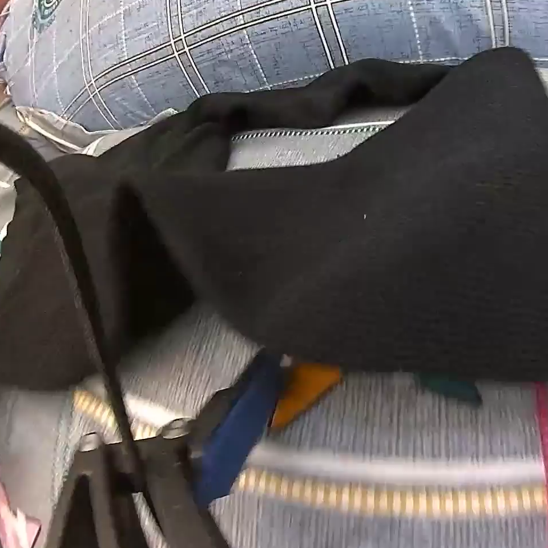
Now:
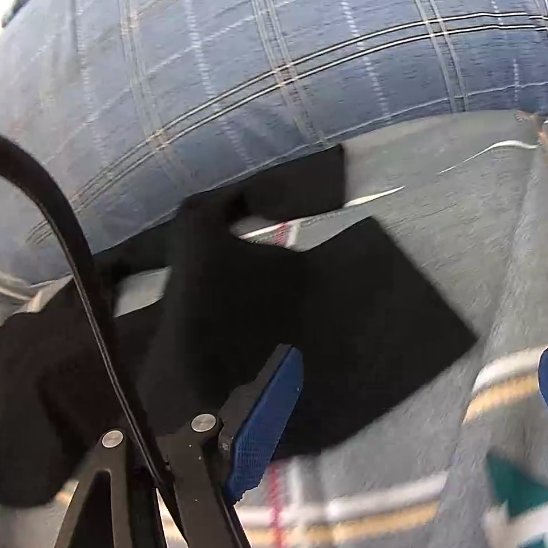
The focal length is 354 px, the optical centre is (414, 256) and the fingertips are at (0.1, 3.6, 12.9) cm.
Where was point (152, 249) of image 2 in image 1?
[289, 105]
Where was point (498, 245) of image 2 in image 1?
out of view
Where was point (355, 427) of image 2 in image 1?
out of view
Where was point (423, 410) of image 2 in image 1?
out of view
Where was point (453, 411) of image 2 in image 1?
out of view
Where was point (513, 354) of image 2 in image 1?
out of view
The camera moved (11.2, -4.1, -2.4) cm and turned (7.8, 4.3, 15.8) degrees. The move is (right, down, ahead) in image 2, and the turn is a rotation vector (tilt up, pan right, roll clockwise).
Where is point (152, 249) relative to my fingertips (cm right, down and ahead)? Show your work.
Match in image 1: (289, 105)
Lens distortion: too large to triangulate
Estimated depth ≈ 25.0 cm
Right of the camera ≈ -23.2 cm
Down from the camera ≈ -0.7 cm
Offset = (right, down, depth) - fingertips = (-23.2, -0.7, 25.0) - (0.1, 3.6, 12.9) = (-23.3, -4.3, 12.1) cm
If I closed now, would that point be between the fingertips? no
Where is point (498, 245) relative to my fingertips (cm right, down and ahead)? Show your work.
Match in image 1: out of view, so can't triangulate
Estimated depth ≈ 19.6 cm
Right of the camera ≈ 4.8 cm
Down from the camera ≈ -0.7 cm
Offset = (right, down, depth) - fingertips = (4.8, -0.7, 19.6) - (0.1, 3.6, 12.9) = (4.7, -4.3, 6.7) cm
If I closed now, would that point be between the fingertips? no
